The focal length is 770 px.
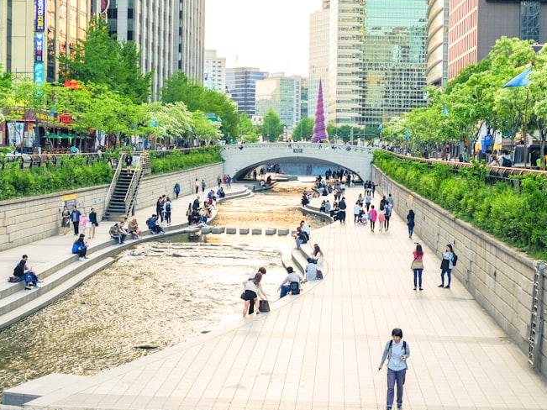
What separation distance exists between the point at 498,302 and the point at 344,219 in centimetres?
2886

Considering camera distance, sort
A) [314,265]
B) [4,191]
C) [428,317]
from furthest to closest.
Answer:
1. [4,191]
2. [314,265]
3. [428,317]

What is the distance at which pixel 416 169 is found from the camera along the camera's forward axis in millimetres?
49416

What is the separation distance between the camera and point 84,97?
56.6 meters

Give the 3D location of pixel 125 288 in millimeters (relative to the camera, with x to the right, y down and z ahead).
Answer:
(-5439, 3072, 28476)

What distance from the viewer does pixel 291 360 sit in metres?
16.9

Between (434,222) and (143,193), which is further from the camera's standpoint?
(143,193)

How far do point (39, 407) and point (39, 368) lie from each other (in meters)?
4.98

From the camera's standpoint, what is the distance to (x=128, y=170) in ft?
174

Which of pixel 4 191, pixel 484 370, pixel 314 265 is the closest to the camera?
pixel 484 370

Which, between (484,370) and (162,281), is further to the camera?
(162,281)

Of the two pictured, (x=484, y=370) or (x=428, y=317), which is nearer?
(x=484, y=370)

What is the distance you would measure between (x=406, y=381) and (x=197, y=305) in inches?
449

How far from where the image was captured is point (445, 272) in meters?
26.8

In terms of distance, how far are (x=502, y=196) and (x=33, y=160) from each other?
25.8 meters

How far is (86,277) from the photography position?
30115mm

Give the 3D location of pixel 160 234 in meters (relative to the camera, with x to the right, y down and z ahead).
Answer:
(-6.31, 1.66, 42.98)

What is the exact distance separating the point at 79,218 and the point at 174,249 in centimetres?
504

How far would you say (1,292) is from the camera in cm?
2371

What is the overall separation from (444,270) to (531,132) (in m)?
23.3

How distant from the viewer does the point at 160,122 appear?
2920 inches

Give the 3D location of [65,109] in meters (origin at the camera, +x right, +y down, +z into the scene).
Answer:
(-15.55, -7.11, 57.24)

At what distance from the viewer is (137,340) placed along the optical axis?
69.3 ft
